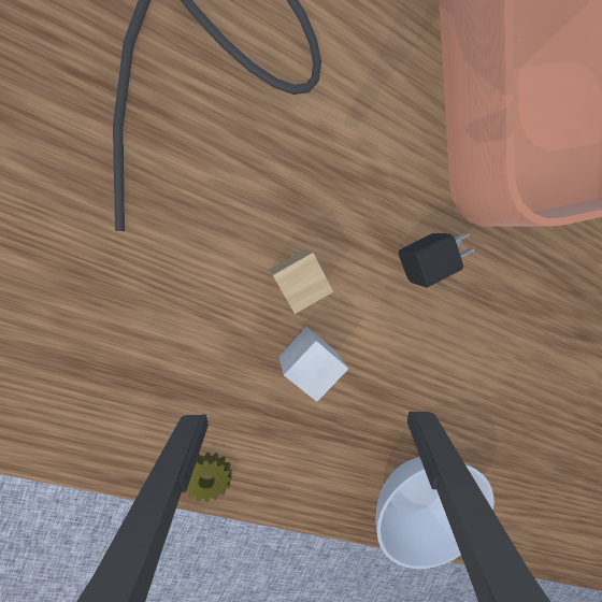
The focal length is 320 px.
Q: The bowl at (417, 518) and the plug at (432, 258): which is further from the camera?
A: The bowl
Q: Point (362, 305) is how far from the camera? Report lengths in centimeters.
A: 26.5 cm
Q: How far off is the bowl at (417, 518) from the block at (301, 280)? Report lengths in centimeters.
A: 27.4 cm
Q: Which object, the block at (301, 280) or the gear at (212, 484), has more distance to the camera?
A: The gear
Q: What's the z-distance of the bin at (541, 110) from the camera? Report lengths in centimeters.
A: 25.0 cm
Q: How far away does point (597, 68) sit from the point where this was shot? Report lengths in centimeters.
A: 25.0 cm
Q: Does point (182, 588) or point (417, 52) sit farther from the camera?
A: Point (182, 588)
